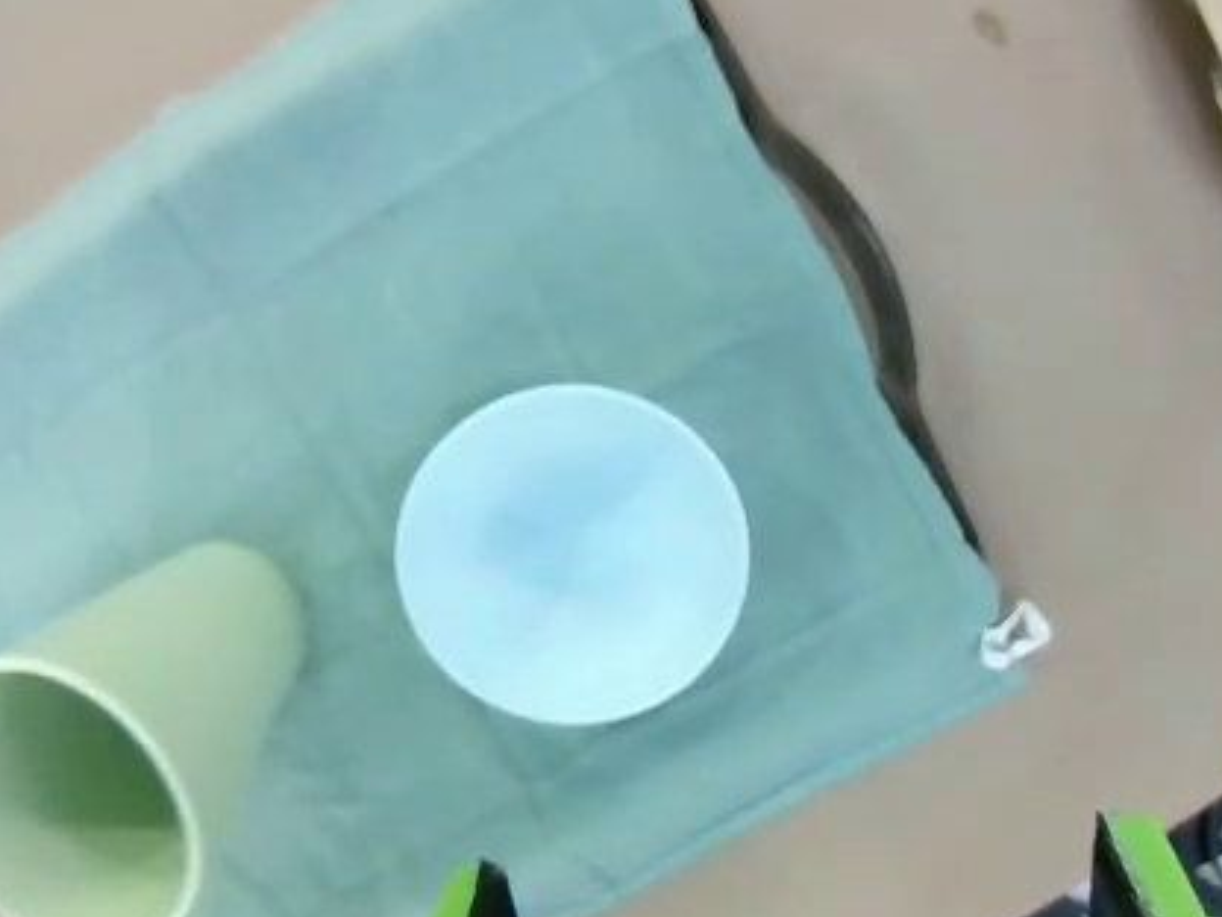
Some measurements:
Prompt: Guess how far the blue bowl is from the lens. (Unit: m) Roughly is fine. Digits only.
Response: 0.34

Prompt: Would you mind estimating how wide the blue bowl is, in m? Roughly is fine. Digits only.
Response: 0.12

